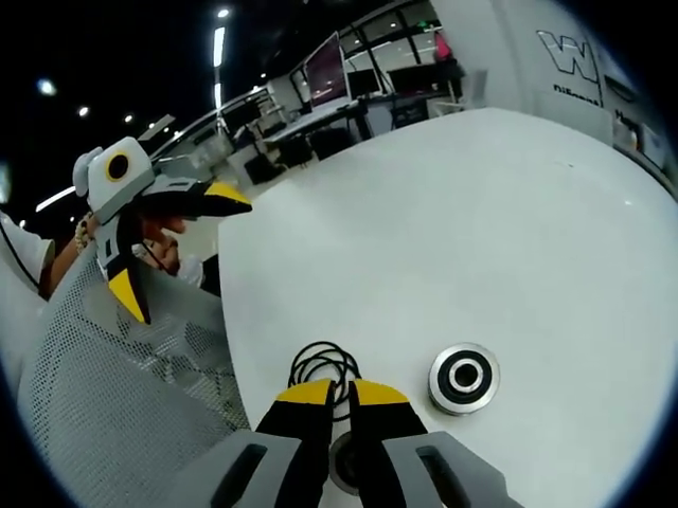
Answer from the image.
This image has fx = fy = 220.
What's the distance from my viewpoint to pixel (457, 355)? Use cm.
10.7 cm
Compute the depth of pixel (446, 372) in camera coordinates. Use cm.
10.2 cm
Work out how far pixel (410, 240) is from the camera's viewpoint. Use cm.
21.2 cm
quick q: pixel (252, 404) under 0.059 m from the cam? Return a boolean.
false
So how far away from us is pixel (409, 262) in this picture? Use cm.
19.3 cm
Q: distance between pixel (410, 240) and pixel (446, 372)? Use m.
0.138 m
